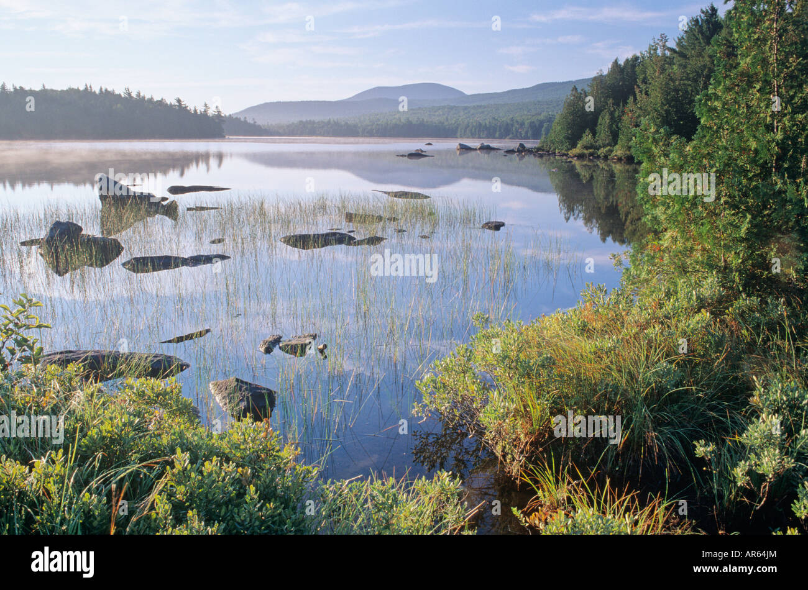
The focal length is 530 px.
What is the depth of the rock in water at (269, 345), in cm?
752.7
